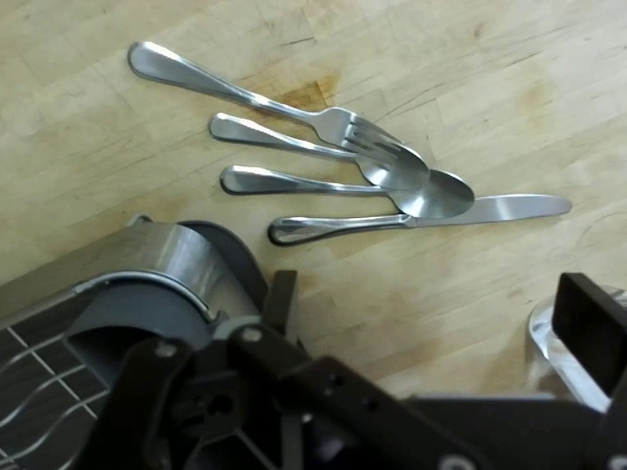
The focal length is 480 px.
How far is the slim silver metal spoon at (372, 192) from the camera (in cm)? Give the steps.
Actual span ≈ 20.0 cm
Edge pixels: (224, 189), (474, 195)
Span in pixels = sqrt((474 - 224)^2 + (195 - 189)^2) = 250 px
Distance from the camera = focal length * actual span / span in pixels = 480 * 20.0 / 250 = 38.4 cm
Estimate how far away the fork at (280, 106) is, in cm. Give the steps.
Actual span ≈ 19.4 cm
Edge pixels: (127, 54), (391, 144)
Span in pixels = sqrt((391 - 127)^2 + (144 - 54)^2) = 279 px
Distance from the camera = focal length * actual span / span in pixels = 480 * 19.4 / 279 = 33.4 cm
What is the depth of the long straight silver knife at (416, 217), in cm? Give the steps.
Actual span ≈ 25.2 cm
Edge pixels: (267, 233), (570, 201)
Span in pixels = sqrt((570 - 267)^2 + (233 - 201)^2) = 305 px
Distance from the camera = focal length * actual span / span in pixels = 480 * 25.2 / 305 = 39.7 cm
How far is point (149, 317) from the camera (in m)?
0.25
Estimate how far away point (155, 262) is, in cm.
27.6
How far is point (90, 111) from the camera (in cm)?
34.0
